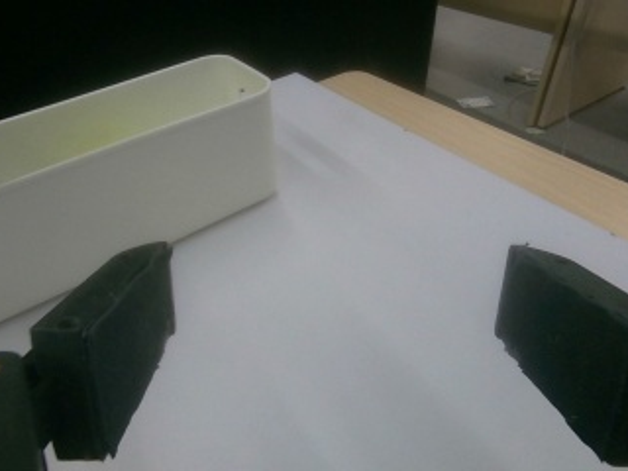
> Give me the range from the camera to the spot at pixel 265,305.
27.7 centimetres
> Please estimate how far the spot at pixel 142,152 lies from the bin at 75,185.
4.4 centimetres
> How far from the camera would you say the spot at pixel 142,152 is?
26.4 centimetres
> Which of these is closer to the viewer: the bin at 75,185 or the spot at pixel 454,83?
the bin at 75,185
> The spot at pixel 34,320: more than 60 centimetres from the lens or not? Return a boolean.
false
